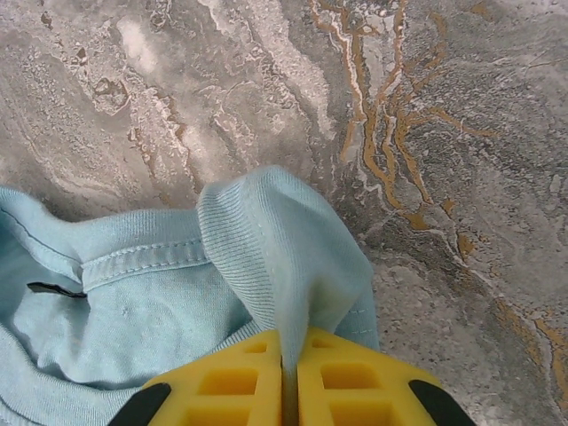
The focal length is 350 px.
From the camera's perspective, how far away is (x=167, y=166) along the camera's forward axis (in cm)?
14.3

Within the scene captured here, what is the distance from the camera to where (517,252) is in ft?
0.325

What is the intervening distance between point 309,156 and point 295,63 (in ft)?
0.116

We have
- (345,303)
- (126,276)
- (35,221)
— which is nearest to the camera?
(345,303)

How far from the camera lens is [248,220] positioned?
0.093m

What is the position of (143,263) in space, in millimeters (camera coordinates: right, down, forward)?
(-47, 16, 114)

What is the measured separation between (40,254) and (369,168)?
140 mm

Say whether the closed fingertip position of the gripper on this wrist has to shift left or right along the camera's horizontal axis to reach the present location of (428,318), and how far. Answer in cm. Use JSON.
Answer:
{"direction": "right", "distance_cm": 4.3}

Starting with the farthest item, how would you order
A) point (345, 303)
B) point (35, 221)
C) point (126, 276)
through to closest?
1. point (35, 221)
2. point (126, 276)
3. point (345, 303)

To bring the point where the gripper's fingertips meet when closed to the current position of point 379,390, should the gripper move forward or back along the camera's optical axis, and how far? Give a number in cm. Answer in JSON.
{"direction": "back", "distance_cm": 3.3}

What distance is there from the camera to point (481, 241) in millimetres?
102

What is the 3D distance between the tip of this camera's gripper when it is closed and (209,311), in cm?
3.0

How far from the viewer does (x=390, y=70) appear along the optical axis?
0.376ft

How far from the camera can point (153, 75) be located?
149 mm

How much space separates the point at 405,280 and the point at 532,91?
67mm

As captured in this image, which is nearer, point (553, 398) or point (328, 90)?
point (553, 398)

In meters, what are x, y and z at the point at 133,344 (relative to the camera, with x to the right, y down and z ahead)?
(-0.052, 0.045, 0.118)

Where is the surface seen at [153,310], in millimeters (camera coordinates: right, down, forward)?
(-43, 32, 114)

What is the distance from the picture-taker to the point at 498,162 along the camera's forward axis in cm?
10.2

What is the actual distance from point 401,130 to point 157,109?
0.327 ft

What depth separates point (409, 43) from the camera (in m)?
0.113

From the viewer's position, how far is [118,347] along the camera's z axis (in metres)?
0.119

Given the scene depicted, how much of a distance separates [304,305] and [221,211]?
3.6 cm

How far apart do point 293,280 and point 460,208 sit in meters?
0.060

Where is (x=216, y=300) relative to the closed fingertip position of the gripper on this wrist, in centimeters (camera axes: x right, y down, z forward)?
(-2.3, -0.8, 1.5)
